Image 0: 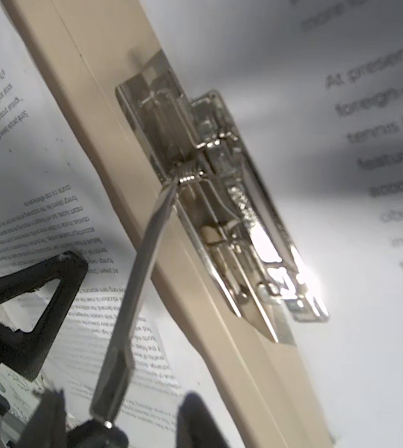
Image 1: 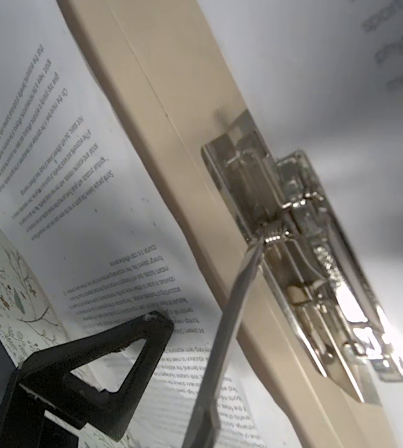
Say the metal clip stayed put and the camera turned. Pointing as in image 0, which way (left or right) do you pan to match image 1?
Left
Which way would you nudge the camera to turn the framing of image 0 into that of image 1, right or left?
Left
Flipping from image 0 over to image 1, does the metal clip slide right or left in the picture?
Right
